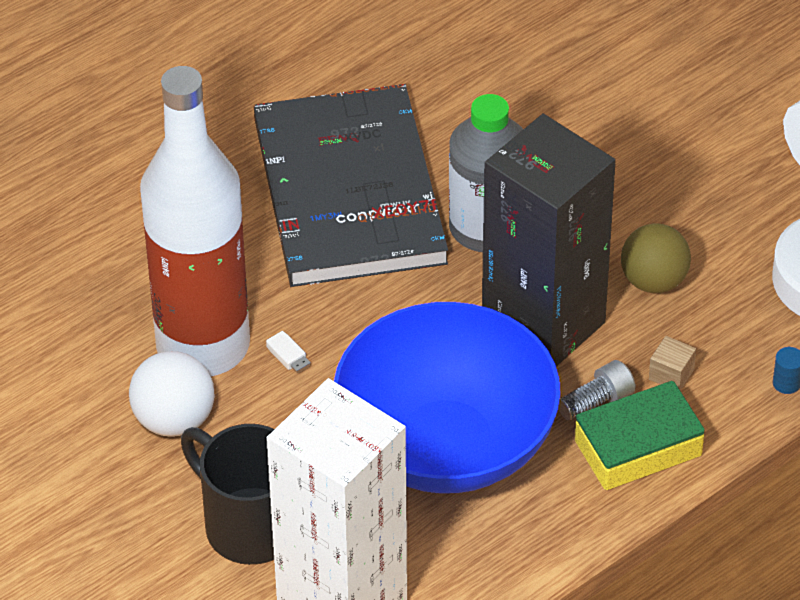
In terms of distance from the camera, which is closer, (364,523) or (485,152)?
(364,523)

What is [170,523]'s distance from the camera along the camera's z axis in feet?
8.409

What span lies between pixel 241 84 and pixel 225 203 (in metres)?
0.362

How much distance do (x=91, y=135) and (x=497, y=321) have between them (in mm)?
428

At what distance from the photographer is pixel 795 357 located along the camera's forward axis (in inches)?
103.32

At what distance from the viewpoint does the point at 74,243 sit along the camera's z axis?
274.9 centimetres

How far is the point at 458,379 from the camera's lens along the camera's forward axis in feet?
8.663

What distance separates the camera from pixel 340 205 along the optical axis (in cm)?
274.9

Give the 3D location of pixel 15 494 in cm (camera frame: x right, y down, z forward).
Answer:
(-29.8, 15.1, 258.2)

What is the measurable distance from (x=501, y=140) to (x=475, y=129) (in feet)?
0.074

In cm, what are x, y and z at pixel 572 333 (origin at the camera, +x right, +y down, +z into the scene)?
(13.7, 2.7, 265.0)

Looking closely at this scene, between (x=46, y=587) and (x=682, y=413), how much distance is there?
20.01 inches

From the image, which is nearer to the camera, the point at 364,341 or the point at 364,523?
the point at 364,523

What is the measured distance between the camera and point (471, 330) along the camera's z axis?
263.3cm

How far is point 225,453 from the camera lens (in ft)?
8.319

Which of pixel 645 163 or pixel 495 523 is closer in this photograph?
pixel 495 523

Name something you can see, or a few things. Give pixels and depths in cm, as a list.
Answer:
- block (672, 362): 262.8 cm
- bottle (194, 235): 252.6 cm

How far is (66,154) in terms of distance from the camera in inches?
110.76
